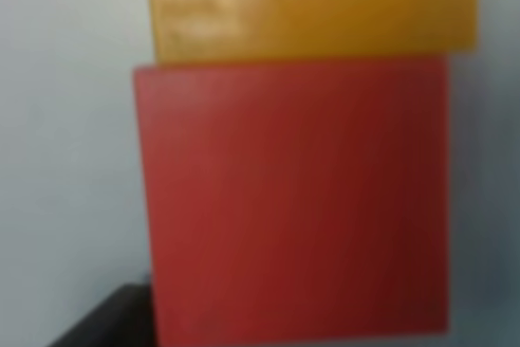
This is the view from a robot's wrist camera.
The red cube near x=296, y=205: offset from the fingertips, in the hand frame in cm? left: 0.8 cm, up: 3.2 cm, back: 1.9 cm
